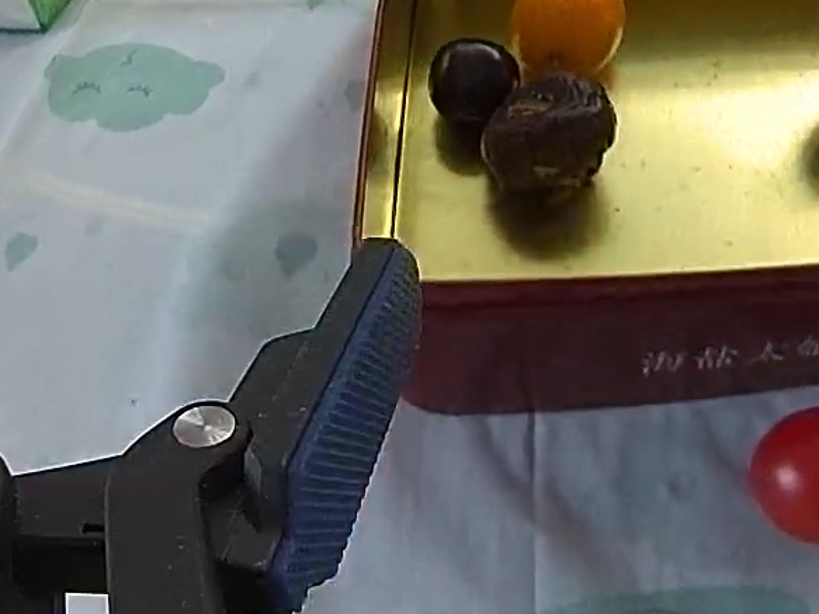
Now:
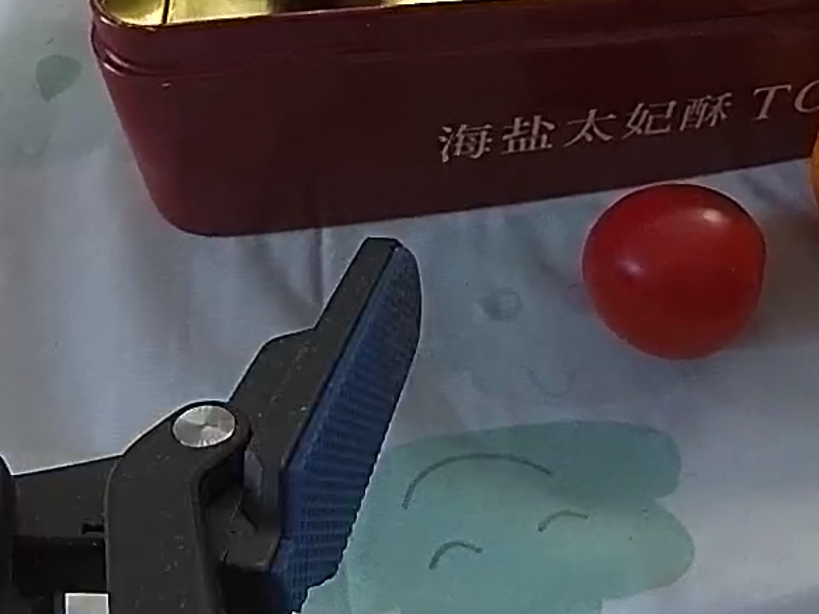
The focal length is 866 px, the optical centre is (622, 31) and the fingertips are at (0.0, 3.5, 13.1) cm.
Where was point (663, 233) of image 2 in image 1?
[818, 446]
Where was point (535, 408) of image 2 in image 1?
[700, 574]
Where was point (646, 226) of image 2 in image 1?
[806, 440]
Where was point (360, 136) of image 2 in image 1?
[571, 337]
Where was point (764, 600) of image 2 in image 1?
out of view
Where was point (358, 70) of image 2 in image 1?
[573, 282]
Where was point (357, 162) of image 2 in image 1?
[568, 358]
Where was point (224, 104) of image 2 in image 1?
[453, 300]
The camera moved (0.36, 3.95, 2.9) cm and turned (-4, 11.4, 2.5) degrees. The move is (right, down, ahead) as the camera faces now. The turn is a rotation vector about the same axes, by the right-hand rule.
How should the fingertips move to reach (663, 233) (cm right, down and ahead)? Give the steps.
In image 1: (818, 446)
Lens distortion: too large to triangulate
Depth ≈ 13.7 cm
Right of the camera = (x - centre x) × depth / focal length = (663 - 622) × 13.7 / 866 = 0.6 cm
Down from the camera = (y - centre y) × depth / focal length = (233 - 31) × 13.7 / 866 = 3.2 cm
Offset = (right, down, depth) - fingertips = (0.6, 3.2, 13.7) - (0.0, 3.5, 13.1) = (0.6, -0.3, 0.6) cm
Between the fingers? maybe
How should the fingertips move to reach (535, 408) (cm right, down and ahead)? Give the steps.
In image 1: (700, 574)
Lens distortion: too large to triangulate
Depth ≈ 13.5 cm
Right of the camera ≈ -1.4 cm
Down from the camera ≈ 6.3 cm
Offset = (right, down, depth) - fingertips = (-1.4, 6.3, 13.5) - (0.0, 3.5, 13.1) = (-1.4, 2.8, 0.4) cm
Between the fingers? no
